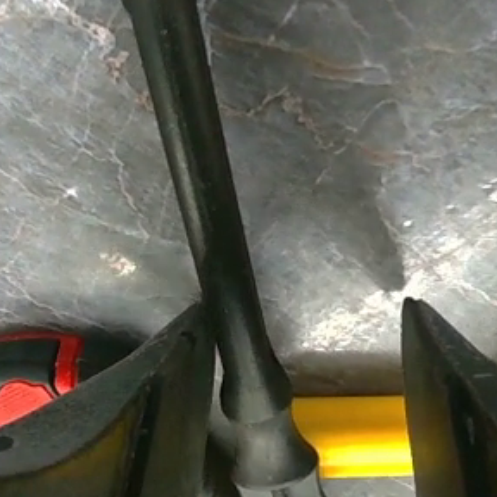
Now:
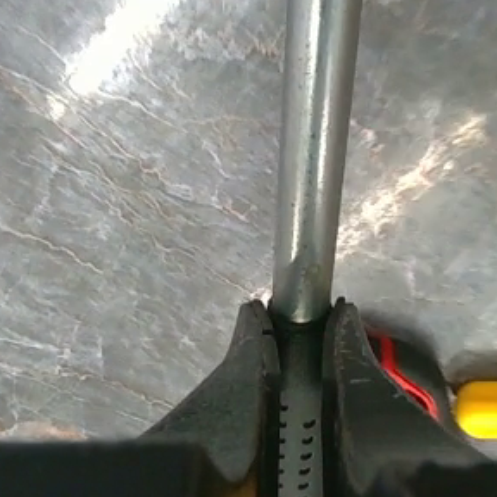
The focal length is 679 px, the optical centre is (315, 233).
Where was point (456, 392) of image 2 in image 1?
hidden
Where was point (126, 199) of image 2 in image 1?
out of view
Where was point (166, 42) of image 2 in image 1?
out of view
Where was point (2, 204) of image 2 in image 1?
out of view
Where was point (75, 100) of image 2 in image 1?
out of view
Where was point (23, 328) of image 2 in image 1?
out of view
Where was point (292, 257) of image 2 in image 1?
moved
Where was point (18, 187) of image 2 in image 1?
out of view
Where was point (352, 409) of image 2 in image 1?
on the gripper
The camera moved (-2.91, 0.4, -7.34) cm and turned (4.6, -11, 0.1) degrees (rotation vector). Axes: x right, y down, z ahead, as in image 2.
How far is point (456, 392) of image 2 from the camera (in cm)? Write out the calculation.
Match in image 1: hidden, so can't triangulate
Estimated depth ≈ 24.1 cm
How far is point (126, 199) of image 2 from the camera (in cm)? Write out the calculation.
Match in image 1: out of view, so can't triangulate
Estimated depth ≈ 20.7 cm
